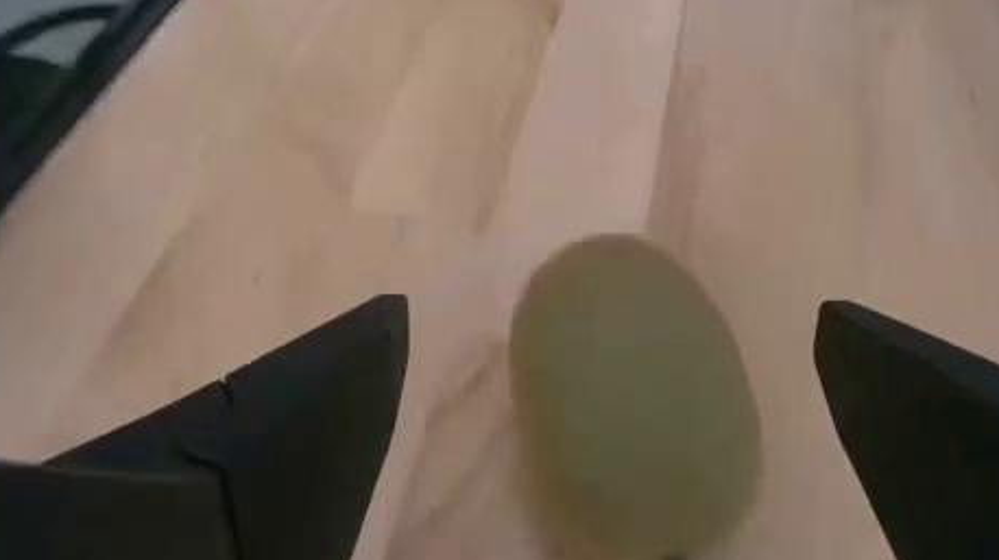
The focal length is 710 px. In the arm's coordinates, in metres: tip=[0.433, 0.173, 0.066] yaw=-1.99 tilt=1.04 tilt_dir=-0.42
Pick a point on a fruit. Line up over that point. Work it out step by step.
Fruit: at (635, 399)
Going straight down, the gripper lands at: (617, 403)
Offset right in the image ≈ 0.003 m
Offset up in the image ≈ 0.000 m
Image right, in the arm's axes = (cos(yaw), sin(yaw)) = (cos(-1.99), sin(-1.99)) = (-0.407, -0.913)
Image up, in the arm's axes = (-sin(yaw), cos(yaw)) = (0.913, -0.407)
Move = offset right × image right + offset up × image up = 0.003 × (-0.407, -0.913) + 0.000 × (0.913, -0.407) = (-0.001, -0.003) m
New position = tip + move = (0.433, 0.173) + (-0.001, -0.003) = (0.432, 0.170) m
Distance to move = √((-0.001)² + (-0.003)²) = 0.003 m
Lined up before moving (within 0.02 m)? 0.003 < 0.02, so yes
